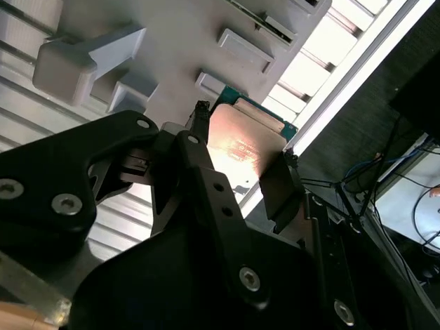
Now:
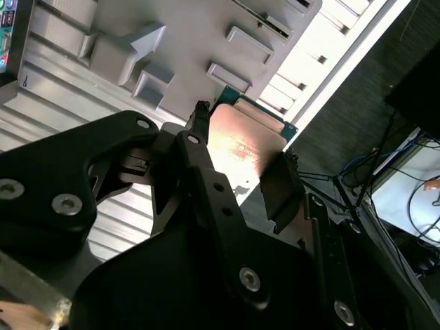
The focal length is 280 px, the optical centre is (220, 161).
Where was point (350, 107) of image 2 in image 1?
[353, 111]
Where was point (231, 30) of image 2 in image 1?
[224, 34]
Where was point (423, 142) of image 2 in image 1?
[429, 147]
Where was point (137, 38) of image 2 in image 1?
[101, 45]
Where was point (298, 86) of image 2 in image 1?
[302, 97]
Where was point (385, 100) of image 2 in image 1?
[390, 104]
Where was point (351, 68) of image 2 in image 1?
[365, 77]
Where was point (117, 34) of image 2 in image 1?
[89, 38]
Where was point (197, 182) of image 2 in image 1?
on the gripper
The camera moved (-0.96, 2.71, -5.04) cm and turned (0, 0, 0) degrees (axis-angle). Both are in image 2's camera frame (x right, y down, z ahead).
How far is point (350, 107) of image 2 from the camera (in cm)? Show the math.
Match in image 1: (353, 111)
Lens distortion: small
With the camera's turn undone = (353, 111) rotated by (0, 0, 0) degrees = (353, 111)
Disparity in y = 111 - 107 = 4 px, too small to triangulate
Estimated depth ≈ 127.0 cm
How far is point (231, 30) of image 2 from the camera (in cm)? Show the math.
Match in image 1: (224, 34)
Lens distortion: small
With the camera's turn undone = (224, 34) rotated by (0, 0, 0) degrees = (224, 34)
Disparity in x = 224 - 231 = -7 px, too small to triangulate
Estimated depth ≈ 31.2 cm
